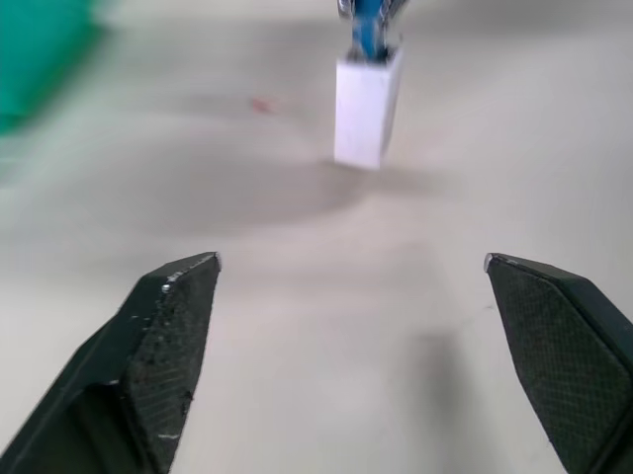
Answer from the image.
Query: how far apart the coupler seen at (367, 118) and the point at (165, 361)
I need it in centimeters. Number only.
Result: 10.2
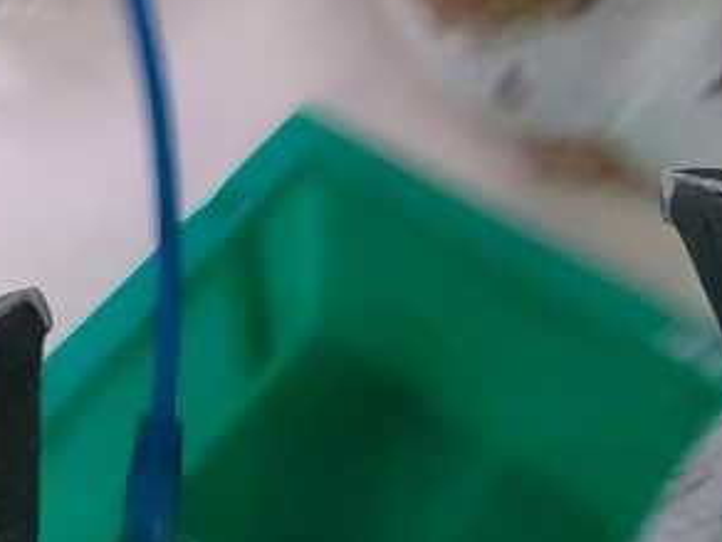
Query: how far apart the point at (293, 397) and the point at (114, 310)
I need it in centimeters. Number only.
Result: 7.5
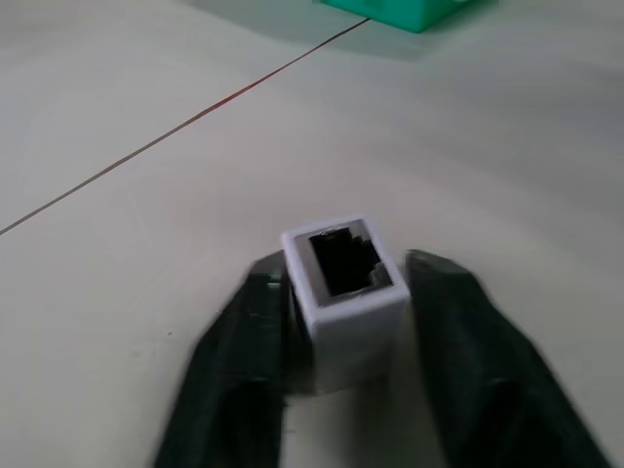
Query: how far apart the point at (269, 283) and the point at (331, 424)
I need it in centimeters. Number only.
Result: 3.3
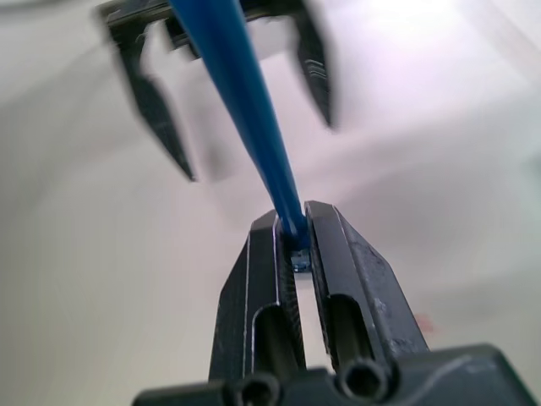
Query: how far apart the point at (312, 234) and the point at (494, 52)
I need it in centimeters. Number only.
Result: 23.8
